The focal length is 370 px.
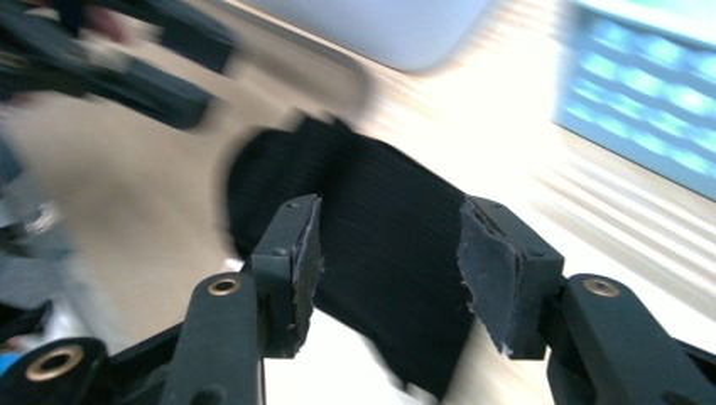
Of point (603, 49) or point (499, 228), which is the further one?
point (603, 49)

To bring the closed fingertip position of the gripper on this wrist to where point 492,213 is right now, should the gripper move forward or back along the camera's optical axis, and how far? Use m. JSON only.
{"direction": "back", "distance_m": 0.025}

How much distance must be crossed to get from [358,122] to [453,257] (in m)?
0.099

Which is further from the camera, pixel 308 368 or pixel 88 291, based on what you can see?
pixel 88 291

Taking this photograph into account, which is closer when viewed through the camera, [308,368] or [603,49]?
[603,49]

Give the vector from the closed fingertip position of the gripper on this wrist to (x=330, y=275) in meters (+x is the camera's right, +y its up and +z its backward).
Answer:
(-0.023, -0.031, -0.074)

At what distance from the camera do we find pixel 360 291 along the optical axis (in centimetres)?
18.0

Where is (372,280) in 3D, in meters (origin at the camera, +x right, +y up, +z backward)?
(0.007, -0.039, -0.180)

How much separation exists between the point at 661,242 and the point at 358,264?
5.24 inches

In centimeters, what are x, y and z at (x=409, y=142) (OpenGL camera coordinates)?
(2.9, 3.3, -20.8)

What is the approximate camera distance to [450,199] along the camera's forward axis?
18.1 centimetres

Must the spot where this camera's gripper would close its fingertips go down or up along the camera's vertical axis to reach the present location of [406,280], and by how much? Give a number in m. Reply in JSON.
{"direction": "down", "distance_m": 0.031}

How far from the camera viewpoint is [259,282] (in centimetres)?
7.2

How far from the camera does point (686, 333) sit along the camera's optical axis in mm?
143

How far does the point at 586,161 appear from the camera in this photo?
6.94 inches

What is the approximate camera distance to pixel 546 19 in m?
0.209

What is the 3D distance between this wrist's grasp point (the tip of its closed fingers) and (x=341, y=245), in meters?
0.080

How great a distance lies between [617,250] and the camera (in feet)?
0.524

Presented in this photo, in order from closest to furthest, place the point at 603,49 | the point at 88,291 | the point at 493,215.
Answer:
the point at 493,215 → the point at 603,49 → the point at 88,291

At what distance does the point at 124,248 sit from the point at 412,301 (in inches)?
7.61

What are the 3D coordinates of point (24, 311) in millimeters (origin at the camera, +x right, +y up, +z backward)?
(-325, -107, -356)

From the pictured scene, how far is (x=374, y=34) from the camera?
200 mm

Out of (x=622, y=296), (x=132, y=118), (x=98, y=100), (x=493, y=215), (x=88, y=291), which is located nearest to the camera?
(x=622, y=296)

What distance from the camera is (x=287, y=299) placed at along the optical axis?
0.072 meters

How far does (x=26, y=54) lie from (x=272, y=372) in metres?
0.171

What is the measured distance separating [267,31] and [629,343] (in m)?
0.287

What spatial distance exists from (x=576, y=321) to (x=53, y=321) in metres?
0.394
